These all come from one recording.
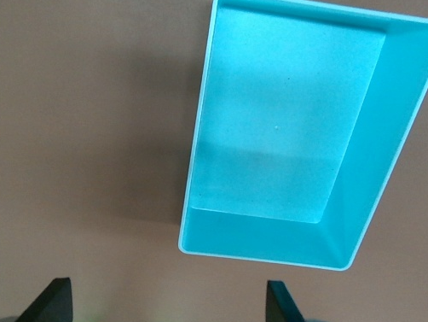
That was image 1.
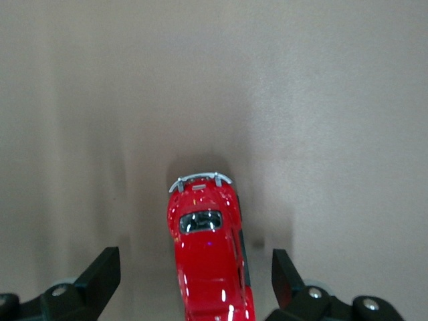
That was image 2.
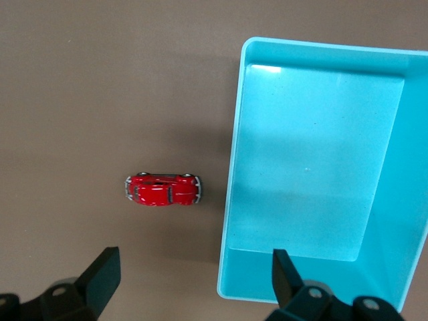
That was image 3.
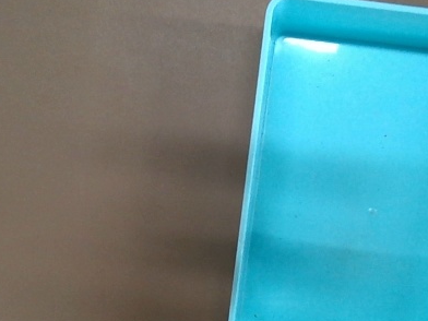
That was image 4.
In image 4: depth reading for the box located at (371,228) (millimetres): 388
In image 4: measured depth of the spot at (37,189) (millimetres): 412
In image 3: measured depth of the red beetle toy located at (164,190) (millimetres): 378
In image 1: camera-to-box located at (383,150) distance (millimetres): 419
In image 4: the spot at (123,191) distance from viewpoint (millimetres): 405
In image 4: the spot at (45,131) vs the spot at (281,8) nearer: spot at (281,8)
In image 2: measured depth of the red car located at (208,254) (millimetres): 139
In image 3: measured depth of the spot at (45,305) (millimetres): 98
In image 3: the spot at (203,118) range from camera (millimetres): 381
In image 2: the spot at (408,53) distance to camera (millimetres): 158
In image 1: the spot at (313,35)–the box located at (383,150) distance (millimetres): 170
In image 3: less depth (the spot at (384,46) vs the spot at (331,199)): spot at (384,46)
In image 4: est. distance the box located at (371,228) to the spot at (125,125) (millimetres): 249
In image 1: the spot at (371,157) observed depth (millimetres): 441
